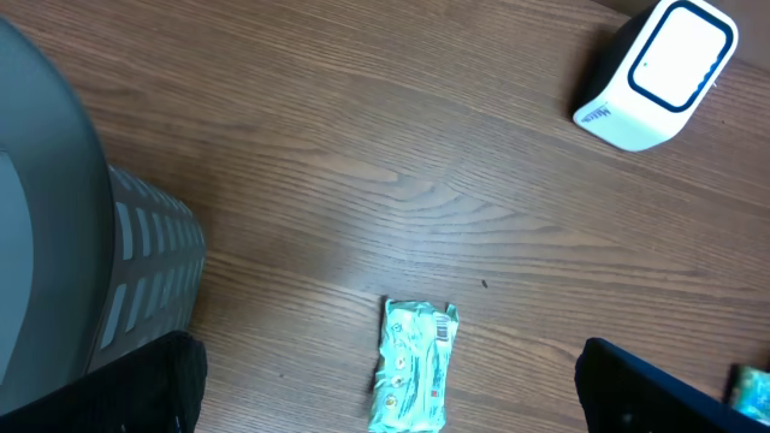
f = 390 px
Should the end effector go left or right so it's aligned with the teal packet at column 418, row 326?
Right
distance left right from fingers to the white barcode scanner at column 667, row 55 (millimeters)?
259 mm right
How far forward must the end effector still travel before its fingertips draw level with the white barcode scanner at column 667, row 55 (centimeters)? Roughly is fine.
About 32 cm
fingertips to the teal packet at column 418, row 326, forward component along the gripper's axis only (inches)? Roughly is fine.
About 9 in
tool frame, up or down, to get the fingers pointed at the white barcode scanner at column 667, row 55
Up
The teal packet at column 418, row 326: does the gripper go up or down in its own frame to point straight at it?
Down
